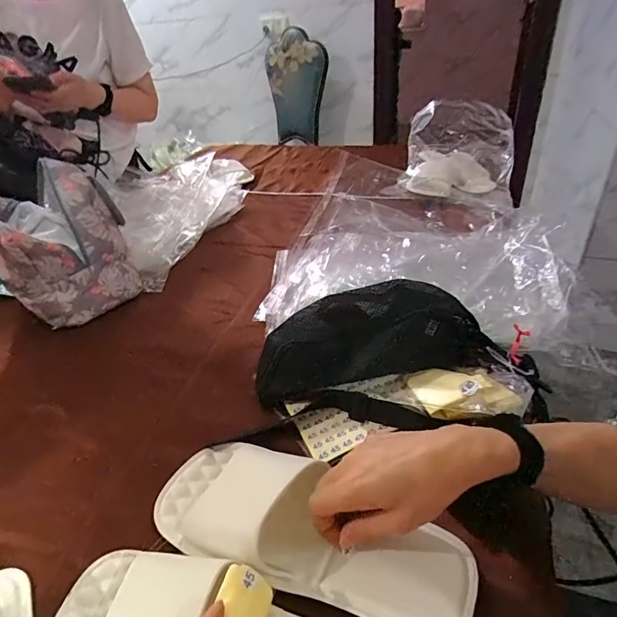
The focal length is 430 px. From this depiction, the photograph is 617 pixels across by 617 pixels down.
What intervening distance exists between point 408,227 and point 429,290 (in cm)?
16.2

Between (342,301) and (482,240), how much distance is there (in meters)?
0.276

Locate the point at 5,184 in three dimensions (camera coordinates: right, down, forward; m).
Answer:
(-0.737, -0.301, 1.038)

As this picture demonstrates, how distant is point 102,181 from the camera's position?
1107 millimetres

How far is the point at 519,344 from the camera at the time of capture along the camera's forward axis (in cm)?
52.6

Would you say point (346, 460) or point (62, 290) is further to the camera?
point (62, 290)

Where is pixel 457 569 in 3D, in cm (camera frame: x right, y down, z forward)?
(11.4, 20.0, 32.7)

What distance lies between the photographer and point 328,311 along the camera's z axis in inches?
21.65

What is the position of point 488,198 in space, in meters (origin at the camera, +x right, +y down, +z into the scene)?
(0.413, -0.252, 0.979)

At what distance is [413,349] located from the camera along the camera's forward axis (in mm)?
514

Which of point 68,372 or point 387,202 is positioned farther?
point 387,202

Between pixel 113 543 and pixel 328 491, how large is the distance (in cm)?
20.5

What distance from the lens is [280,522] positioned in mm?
368

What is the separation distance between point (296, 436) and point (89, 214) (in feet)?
1.492

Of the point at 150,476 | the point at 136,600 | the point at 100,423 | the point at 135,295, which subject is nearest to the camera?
the point at 136,600

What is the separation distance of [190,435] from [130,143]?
3.060 feet

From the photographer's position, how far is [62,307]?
0.635m

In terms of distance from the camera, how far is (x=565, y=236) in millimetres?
1698

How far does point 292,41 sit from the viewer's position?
229.9cm

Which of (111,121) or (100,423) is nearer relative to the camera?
(100,423)

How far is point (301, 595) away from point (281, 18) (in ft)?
8.770

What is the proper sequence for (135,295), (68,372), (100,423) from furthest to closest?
(135,295)
(68,372)
(100,423)

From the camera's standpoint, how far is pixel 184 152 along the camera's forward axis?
2.702m
